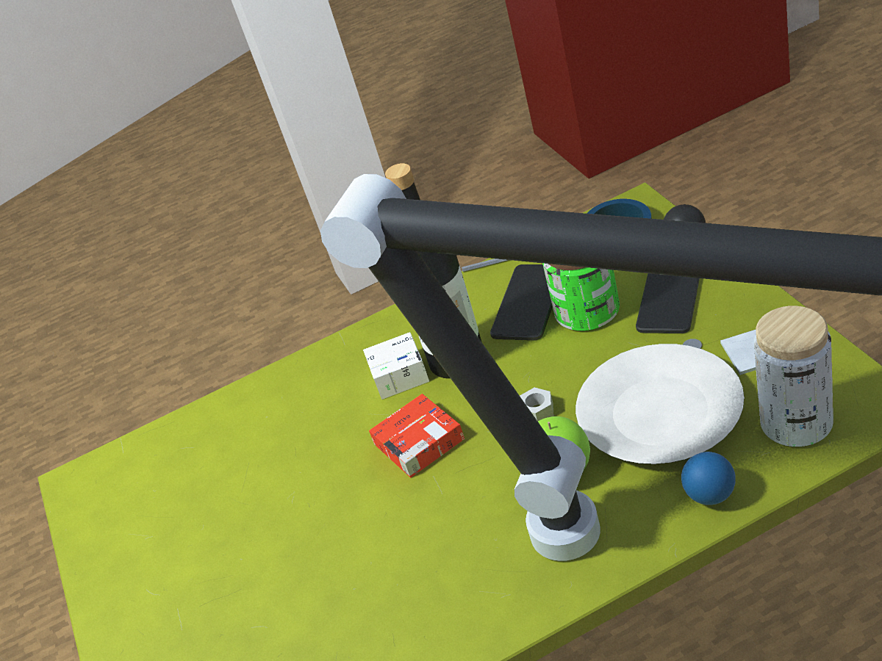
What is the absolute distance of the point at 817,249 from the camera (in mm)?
882

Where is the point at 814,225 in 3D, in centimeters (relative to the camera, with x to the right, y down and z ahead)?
(85.6, -24.2, 261.6)

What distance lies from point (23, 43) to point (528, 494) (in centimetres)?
290.5

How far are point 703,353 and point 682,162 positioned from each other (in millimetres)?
1639

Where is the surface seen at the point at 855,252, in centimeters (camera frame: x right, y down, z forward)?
(31.7, -6.0, 87.3)

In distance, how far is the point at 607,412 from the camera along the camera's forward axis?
1361 millimetres

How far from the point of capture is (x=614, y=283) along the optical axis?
1465 millimetres

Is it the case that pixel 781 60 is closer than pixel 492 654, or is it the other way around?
pixel 492 654

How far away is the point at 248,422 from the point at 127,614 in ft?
1.00

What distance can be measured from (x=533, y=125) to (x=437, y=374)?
5.914ft

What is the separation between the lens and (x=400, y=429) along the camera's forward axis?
139.3 centimetres

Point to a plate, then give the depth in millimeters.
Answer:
(659, 403), 1355 millimeters

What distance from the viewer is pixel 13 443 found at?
271.7 cm

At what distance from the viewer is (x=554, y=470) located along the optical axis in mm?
1158

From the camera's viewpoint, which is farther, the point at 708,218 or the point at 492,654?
the point at 708,218

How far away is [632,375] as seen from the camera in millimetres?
1394

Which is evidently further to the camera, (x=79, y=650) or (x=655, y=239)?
(x=79, y=650)

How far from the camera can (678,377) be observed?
4.522ft
